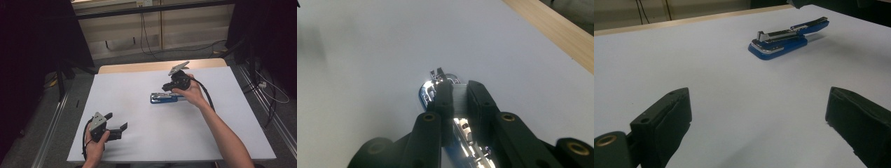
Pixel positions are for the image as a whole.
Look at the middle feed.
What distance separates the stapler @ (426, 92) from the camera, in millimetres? 191
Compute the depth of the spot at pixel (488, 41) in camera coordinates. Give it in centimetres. 25.4
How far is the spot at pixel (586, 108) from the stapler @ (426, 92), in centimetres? 20.0
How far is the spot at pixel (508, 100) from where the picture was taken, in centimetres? 19.9
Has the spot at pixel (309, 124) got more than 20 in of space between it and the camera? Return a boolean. False
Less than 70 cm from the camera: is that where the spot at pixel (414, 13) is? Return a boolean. True
